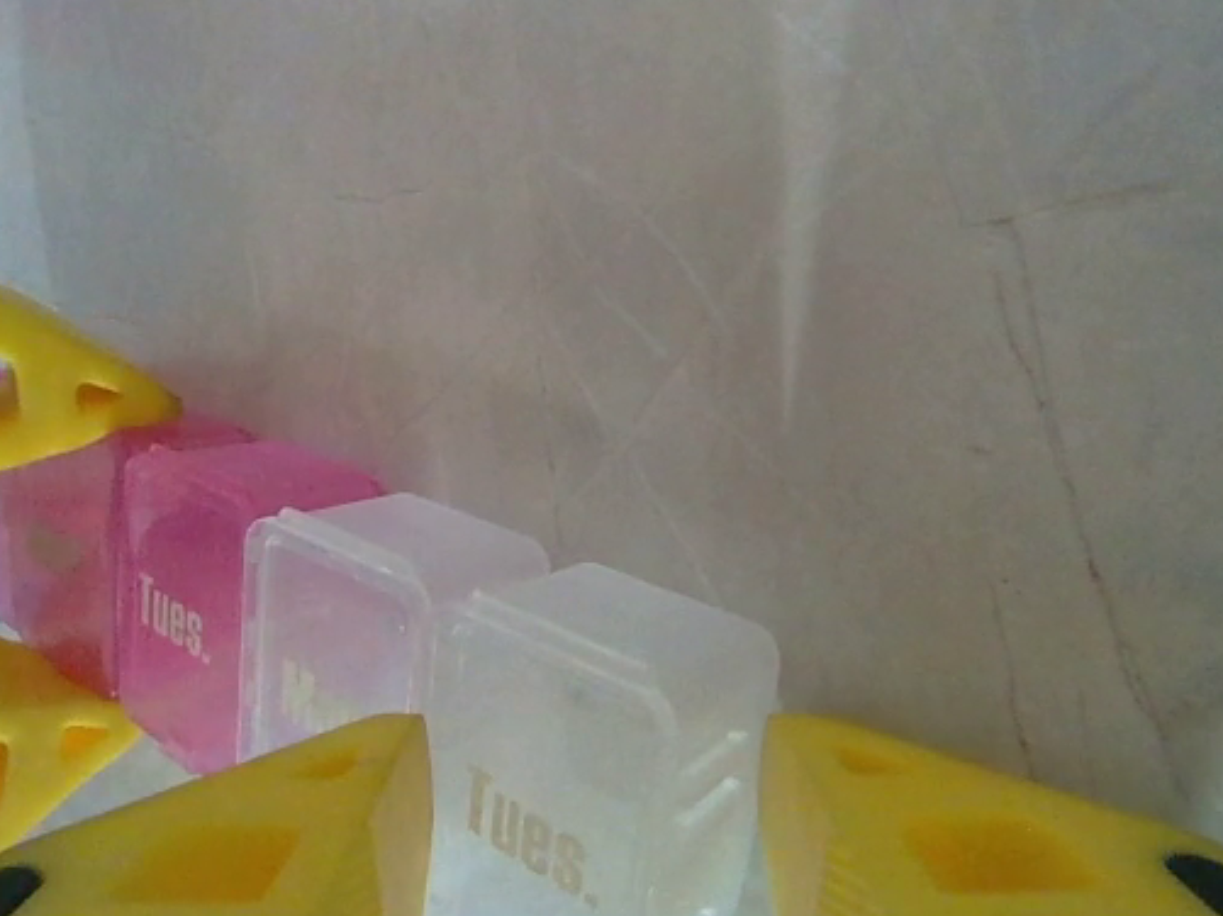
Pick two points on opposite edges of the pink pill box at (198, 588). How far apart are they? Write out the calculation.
Real span ≈ 4.0 cm
Edges: (132, 715), (275, 441)
Span in the image = √((275 - 132)² + (715 - 441)²) = 309 px
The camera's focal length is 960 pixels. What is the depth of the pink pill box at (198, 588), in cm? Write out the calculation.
Depth = focal length × real span / span in the image = 960 × 4.0 / 309 = 12.4 cm
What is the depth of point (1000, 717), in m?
0.083
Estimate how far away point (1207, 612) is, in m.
0.073
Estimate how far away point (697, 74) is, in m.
0.095
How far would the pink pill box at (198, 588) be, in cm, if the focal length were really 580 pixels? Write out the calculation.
Depth = focal length × real span / span in the image = 580 × 4.0 / 309 = 7.5 cm
